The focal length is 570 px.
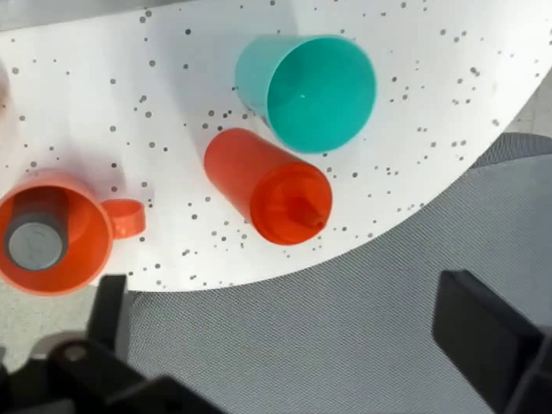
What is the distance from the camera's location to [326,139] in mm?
243

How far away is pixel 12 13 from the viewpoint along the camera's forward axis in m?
0.243

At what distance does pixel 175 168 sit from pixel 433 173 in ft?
0.488

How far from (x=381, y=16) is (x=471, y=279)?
0.585ft

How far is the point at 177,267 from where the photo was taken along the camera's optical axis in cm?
31.8

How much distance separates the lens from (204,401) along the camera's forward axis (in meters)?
0.091

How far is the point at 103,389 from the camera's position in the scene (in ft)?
0.308

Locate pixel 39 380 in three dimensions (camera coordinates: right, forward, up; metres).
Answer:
(-0.047, 0.106, -0.034)

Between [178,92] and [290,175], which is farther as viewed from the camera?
[178,92]

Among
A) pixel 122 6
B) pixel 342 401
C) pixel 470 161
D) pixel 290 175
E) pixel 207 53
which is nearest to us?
pixel 290 175

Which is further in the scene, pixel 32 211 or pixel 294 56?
pixel 294 56

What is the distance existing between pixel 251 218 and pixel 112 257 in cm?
11.2

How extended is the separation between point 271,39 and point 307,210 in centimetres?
9.1

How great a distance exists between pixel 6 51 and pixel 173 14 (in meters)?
0.079

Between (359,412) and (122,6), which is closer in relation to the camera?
(122,6)

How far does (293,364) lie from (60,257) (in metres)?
0.302

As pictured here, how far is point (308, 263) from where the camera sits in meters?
0.343

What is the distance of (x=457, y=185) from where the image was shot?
470 mm

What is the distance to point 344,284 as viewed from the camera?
476mm

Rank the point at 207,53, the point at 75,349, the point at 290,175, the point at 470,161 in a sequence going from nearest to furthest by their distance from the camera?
the point at 75,349
the point at 290,175
the point at 207,53
the point at 470,161

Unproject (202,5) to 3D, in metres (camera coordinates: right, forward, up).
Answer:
(-0.035, 0.268, 0.094)

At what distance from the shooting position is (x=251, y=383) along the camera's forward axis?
0.488m

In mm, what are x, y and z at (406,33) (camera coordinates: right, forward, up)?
(64, 304, 87)
